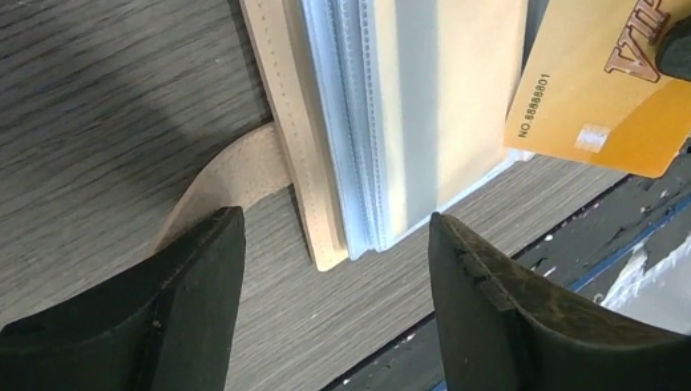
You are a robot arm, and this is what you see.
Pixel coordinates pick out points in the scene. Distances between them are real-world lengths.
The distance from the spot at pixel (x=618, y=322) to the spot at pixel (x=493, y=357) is 0.7 in.
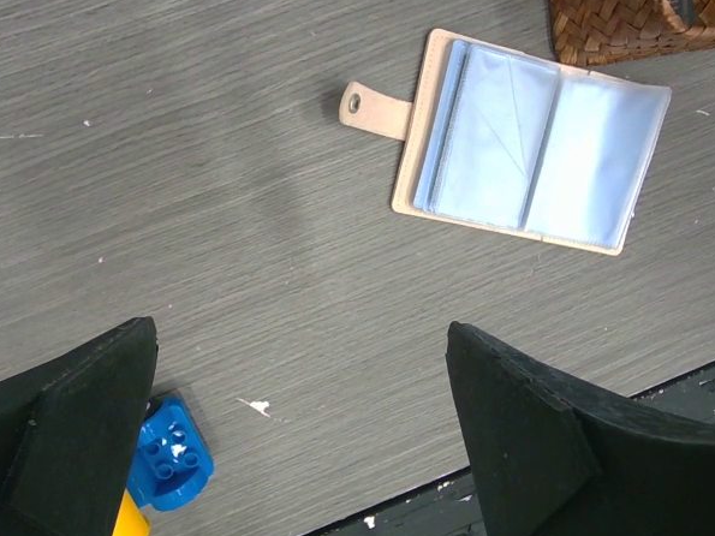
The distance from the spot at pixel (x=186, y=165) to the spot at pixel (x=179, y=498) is 7.3 in.
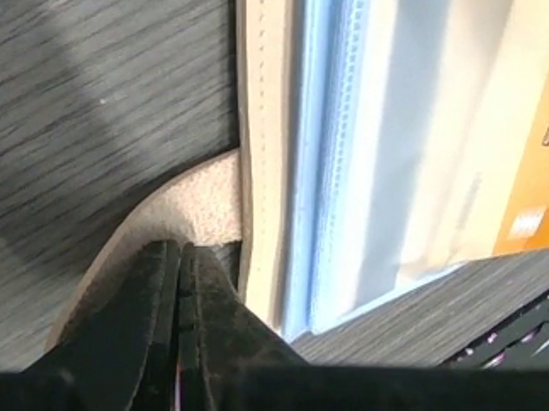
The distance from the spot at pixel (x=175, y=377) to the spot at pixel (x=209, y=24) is 2.4 in.
